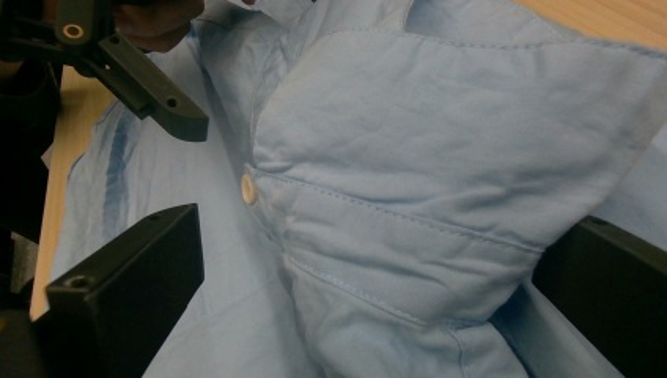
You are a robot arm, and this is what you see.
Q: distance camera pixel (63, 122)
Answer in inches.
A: 10 inches
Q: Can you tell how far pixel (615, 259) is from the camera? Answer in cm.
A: 7 centimetres
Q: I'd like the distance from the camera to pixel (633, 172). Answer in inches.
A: 5 inches
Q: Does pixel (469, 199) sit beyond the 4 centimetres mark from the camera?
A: yes
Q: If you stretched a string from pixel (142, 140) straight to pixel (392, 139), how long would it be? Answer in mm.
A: 195 millimetres
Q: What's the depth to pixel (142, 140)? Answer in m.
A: 0.23 metres
